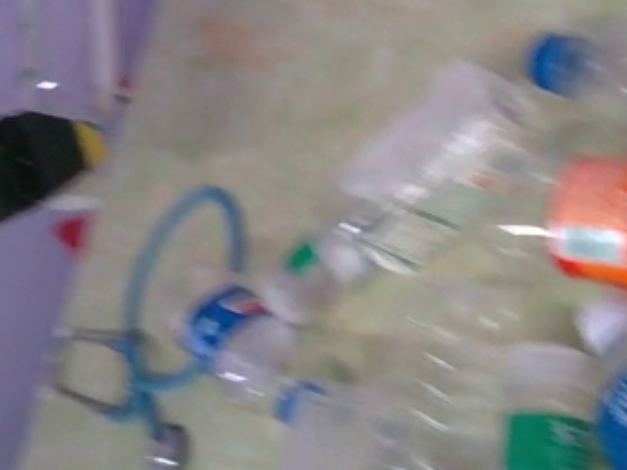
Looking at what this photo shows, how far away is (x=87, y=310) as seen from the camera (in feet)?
2.52

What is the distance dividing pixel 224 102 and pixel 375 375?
12.78 inches

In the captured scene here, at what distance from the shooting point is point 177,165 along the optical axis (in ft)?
2.36

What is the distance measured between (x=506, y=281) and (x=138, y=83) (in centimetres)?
55.0

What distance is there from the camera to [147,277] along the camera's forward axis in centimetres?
69.8

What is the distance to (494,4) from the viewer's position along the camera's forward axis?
47.2cm

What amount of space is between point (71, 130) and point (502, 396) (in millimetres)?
330

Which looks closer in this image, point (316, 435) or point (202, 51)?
point (316, 435)

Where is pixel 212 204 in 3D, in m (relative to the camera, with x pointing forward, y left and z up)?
(0.652, 0.082, 0.026)

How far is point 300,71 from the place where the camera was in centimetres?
61.4

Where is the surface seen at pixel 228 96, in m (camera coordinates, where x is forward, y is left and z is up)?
(0.689, 0.074, 0.123)

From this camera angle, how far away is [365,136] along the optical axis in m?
0.53

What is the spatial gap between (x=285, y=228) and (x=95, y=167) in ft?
0.45

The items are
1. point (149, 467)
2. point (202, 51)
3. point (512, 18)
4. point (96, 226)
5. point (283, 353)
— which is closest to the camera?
point (512, 18)

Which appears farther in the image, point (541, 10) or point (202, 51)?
point (202, 51)

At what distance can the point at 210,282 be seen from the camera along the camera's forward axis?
620 millimetres

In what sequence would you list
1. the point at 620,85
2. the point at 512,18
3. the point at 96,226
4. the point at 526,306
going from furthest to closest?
the point at 96,226 → the point at 512,18 → the point at 526,306 → the point at 620,85

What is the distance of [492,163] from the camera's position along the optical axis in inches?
16.19

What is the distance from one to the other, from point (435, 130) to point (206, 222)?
28.5cm

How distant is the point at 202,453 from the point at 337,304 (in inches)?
6.23

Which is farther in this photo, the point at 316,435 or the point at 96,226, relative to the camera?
the point at 96,226

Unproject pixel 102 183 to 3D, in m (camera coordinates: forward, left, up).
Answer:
(0.828, 0.217, 0.055)

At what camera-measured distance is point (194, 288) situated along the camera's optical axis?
0.64 metres
